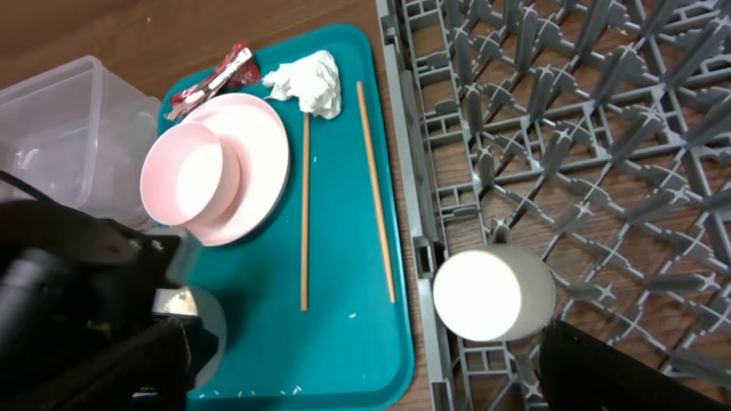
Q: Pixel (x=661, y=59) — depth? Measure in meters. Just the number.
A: 0.309
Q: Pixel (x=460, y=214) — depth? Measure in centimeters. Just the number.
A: 33.4
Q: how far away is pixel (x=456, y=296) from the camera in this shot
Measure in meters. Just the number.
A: 0.237
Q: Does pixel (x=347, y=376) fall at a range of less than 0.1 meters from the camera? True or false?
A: false
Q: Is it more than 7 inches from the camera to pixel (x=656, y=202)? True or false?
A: true
